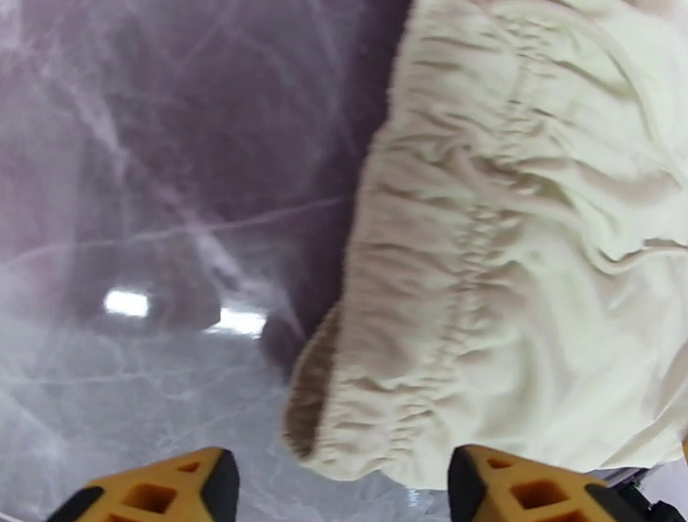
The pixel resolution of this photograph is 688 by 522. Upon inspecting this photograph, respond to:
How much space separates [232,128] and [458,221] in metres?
0.074

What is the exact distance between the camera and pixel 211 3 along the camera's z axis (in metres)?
0.084

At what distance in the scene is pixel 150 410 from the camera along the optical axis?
122 millimetres

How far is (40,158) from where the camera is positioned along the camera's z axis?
83 mm

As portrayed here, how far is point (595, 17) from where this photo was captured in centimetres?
11.2

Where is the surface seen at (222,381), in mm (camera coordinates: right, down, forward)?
(-41, 41, 127)

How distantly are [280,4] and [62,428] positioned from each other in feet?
0.541

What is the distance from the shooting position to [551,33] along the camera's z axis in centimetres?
11.2

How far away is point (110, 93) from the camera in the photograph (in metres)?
0.085

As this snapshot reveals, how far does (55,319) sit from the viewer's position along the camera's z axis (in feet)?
0.329

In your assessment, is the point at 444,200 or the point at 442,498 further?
the point at 442,498

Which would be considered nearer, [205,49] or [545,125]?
[205,49]

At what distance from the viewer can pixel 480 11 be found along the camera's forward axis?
103mm

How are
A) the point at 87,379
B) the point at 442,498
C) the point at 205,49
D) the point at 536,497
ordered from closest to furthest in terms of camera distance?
1. the point at 536,497
2. the point at 205,49
3. the point at 87,379
4. the point at 442,498

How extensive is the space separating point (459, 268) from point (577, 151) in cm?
7.3

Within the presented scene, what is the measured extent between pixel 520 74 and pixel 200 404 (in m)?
0.160

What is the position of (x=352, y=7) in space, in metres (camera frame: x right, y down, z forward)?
(0.002, -0.072, 0.096)

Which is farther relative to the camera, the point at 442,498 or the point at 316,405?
the point at 442,498

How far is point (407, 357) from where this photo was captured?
0.431 ft

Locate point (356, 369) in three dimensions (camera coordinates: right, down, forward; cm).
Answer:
(0.4, 3.5, 12.7)

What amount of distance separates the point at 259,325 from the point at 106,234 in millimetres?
56

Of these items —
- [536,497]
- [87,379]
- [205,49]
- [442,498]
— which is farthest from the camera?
[442,498]

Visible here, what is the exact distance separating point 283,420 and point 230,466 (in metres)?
0.047
